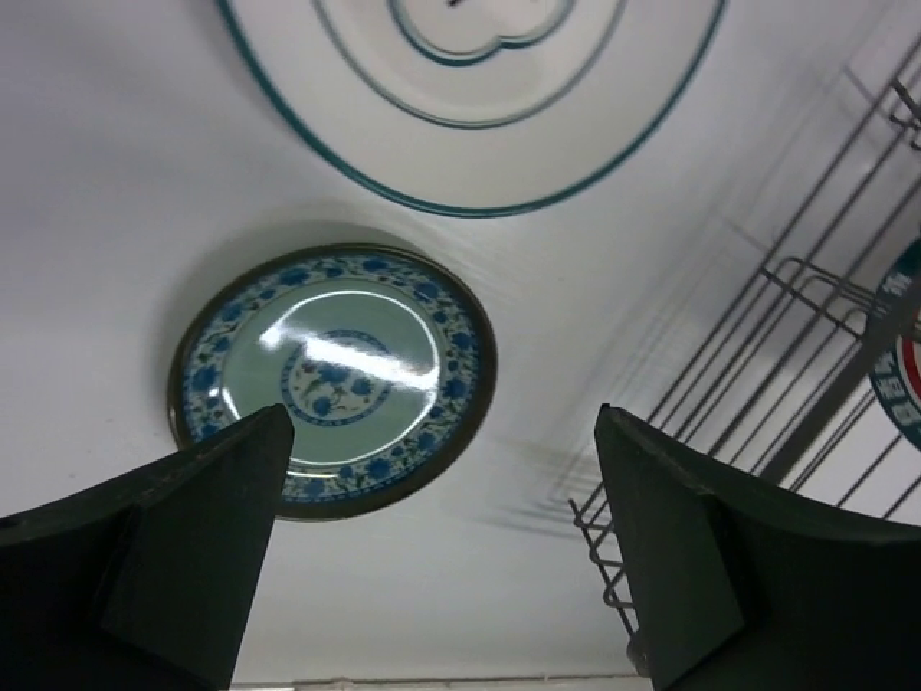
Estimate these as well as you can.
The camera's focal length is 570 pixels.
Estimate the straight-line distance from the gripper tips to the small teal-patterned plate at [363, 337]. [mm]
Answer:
123
